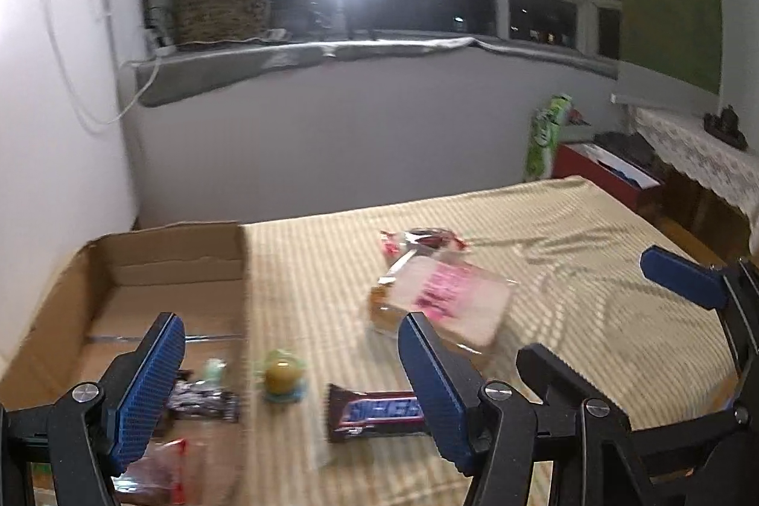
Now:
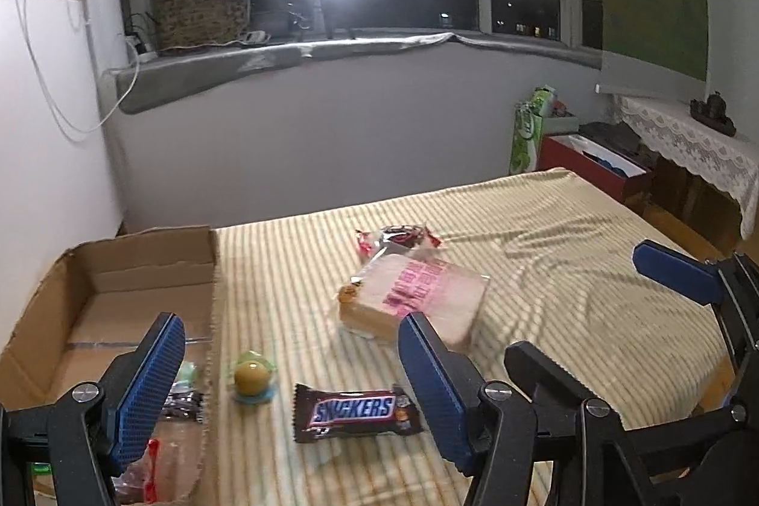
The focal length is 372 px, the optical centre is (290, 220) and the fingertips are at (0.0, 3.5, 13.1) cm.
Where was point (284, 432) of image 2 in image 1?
[315, 431]
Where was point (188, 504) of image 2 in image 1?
out of view
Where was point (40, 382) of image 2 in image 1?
[59, 376]
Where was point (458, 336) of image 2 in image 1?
[485, 339]
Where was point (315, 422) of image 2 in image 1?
[347, 422]
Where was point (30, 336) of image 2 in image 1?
[49, 329]
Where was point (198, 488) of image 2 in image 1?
[235, 489]
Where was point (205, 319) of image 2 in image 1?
[233, 316]
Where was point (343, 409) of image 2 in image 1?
[375, 409]
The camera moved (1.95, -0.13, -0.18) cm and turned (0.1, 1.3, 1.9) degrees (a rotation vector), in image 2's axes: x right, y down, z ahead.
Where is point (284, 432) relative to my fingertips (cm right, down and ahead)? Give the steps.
In image 1: (315, 431)
Lens distortion: too large to triangulate
Estimated depth ≈ 21.6 cm
Right of the camera ≈ -0.4 cm
Down from the camera ≈ 13.9 cm
Offset = (right, down, depth) - fingertips = (-0.4, 13.9, 21.6) - (0.0, 3.5, 13.1) = (-0.4, 10.4, 8.5) cm
Is that point where the fingertips would close? no
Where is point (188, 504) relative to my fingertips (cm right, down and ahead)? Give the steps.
In image 1: out of view, so can't triangulate
Estimated depth ≈ 13.0 cm
Right of the camera ≈ -4.7 cm
Down from the camera ≈ 13.1 cm
Offset = (right, down, depth) - fingertips = (-4.7, 13.1, 13.0) - (0.0, 3.5, 13.1) = (-4.7, 9.6, -0.1) cm
Is that point where the fingertips would close? no
